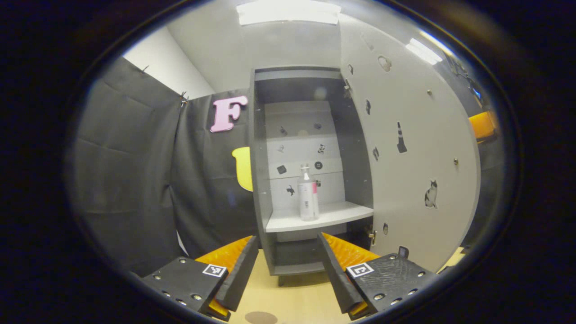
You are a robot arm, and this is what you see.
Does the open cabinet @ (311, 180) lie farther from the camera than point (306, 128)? no
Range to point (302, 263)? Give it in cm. About 42.3 cm from the camera.
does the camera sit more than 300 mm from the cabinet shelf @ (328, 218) yes
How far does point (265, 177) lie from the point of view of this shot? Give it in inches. 22.0 in from the camera.
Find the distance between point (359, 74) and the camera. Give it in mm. It's about 347 mm away.
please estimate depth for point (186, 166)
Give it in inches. The depth is 34.6 in.
